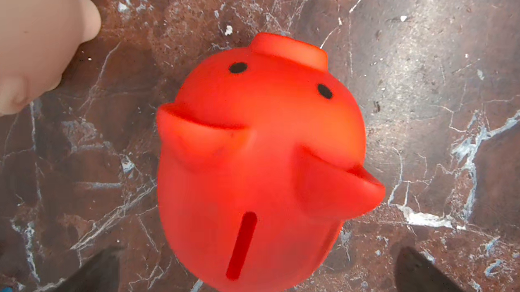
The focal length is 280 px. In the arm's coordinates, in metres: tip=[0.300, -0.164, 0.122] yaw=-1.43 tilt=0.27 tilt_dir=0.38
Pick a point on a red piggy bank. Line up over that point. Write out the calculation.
Red piggy bank: pixel (259, 167)
Spot straight below the gripper: (265, 145)
Error right in the image ≈ 0.000 m
Error up in the image ≈ 0.027 m (as if seen from straight overhead; perspective puts the point's pixel below the landing spot)
Image right, in the arm's axes = (cos(yaw), sin(yaw)) = (cos(-1.43), sin(-1.43)) = (0.140, -0.990)
Image up, in the arm's axes = (-sin(yaw), cos(yaw)) = (0.990, 0.140)
Move = error right × image right + error up × image up = 0.000 × (0.140, -0.990) + 0.027 × (0.990, 0.140) = (0.027, 0.004) m
Goal = tip + move = (0.300, -0.164) + (0.027, 0.004) = (0.327, -0.160) m
Distance to move = √(0.027² + 0.004²) = 0.027 m
Lined up before moving (within 0.02 m)? 0.027 ≥ 0.02, so no
